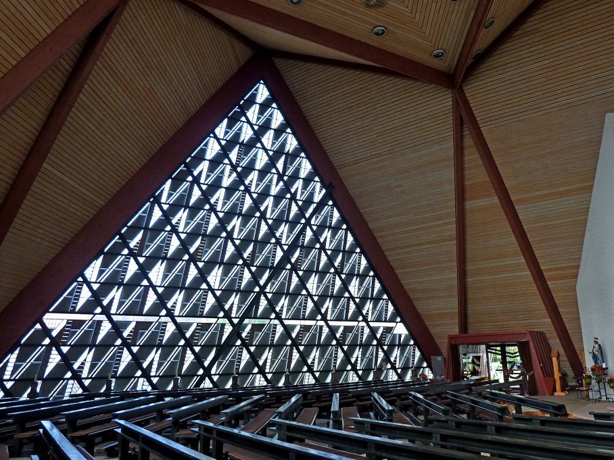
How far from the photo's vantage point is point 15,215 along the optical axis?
10.3 metres

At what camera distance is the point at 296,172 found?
18.3 metres

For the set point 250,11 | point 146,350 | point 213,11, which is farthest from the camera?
point 146,350

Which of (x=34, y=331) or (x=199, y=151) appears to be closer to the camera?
(x=34, y=331)

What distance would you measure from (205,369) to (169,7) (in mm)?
10590

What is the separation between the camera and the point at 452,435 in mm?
3587

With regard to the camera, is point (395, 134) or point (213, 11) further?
point (395, 134)

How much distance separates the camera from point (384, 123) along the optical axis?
15.2 m

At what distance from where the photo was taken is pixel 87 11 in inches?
328

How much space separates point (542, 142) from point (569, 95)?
1.38 meters

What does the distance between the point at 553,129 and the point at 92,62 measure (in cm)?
1110

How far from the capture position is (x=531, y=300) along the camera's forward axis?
1600cm

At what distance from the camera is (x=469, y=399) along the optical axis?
6.40 m

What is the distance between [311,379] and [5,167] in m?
12.1

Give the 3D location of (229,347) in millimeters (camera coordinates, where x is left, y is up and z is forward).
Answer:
(2585, -3936, 16196)

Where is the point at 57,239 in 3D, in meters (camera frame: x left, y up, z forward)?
(6.47, -0.25, 12.69)

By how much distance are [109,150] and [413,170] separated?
9103mm

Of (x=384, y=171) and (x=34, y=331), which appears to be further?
(x=384, y=171)

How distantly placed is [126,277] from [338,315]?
7.97 m

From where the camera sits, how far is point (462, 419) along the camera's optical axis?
180 inches

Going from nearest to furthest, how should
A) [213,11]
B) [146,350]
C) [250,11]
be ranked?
[250,11], [213,11], [146,350]

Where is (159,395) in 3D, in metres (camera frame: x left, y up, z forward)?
(2.78, -3.12, 9.15)

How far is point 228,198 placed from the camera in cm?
1681
